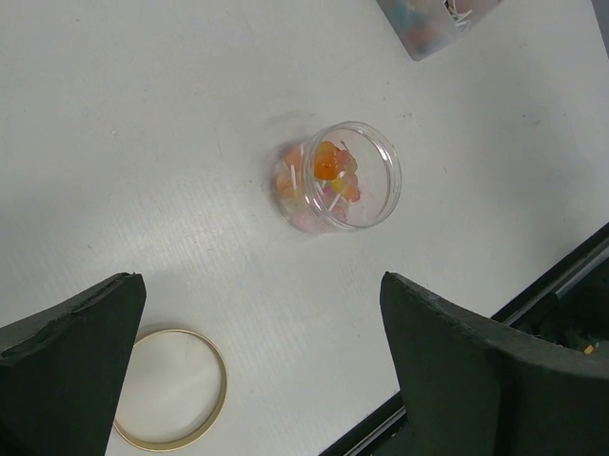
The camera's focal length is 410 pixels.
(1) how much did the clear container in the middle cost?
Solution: can't tell from the photo
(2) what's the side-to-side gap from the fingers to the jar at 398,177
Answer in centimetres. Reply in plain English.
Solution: Estimate: 10.6 centimeters right.
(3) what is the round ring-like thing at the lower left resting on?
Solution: the white tabletop
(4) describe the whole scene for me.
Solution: a pale tabletop is seen from above, with an open clear jar of colorful, candy-like pieces near the middle. a round, pale disc with a tan rim lies at the lower left, and part of a translucent container shows at the top right. two dark gripper fingers reach in from the bottom, and a dark gap runs past the table edge at the lower right.
